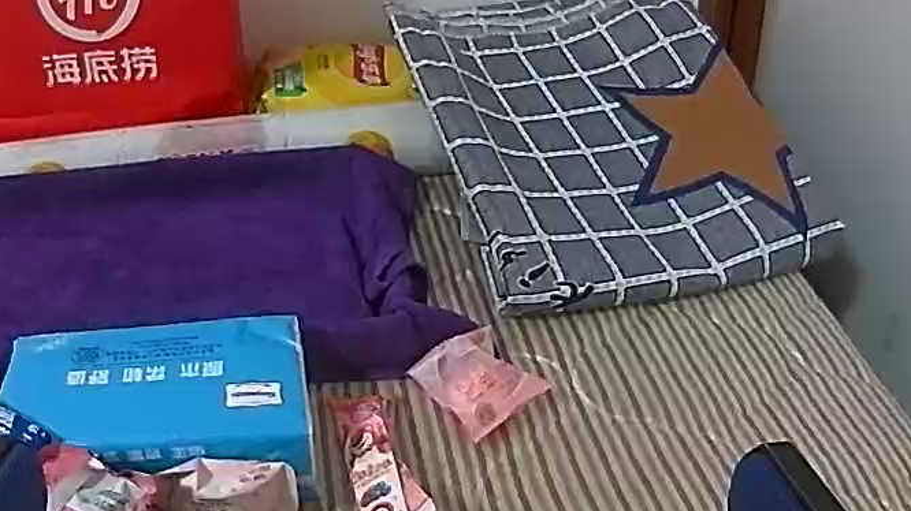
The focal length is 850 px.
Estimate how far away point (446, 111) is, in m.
0.59
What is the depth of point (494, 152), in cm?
57.2
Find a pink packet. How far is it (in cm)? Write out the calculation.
Position in the image: (457, 373)
Edge pixels: (443, 341), (513, 415)
Size in the image = √((513 - 443)² + (415 - 341)²) = 102 px
Actual size ≈ 5.7 cm
Distance from the camera = focal length · actual size / size in the image = 850 · 5.7 / 102 = 47.5 cm
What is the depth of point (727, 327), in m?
0.51
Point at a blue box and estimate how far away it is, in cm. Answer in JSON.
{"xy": [147, 398], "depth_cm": 38.0}
